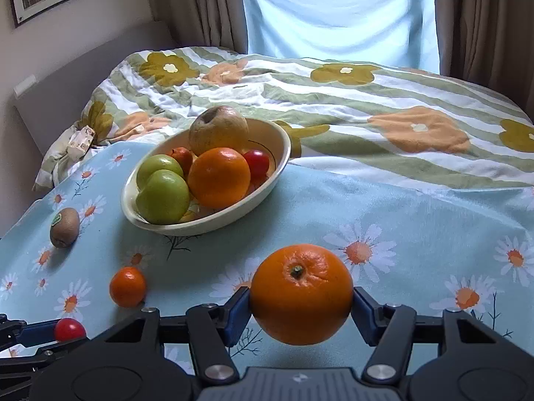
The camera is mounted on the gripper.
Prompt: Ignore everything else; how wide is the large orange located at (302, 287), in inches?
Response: I'd say 1.8 inches.

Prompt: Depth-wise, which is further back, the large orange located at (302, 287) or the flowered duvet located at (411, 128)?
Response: The farther one is the flowered duvet.

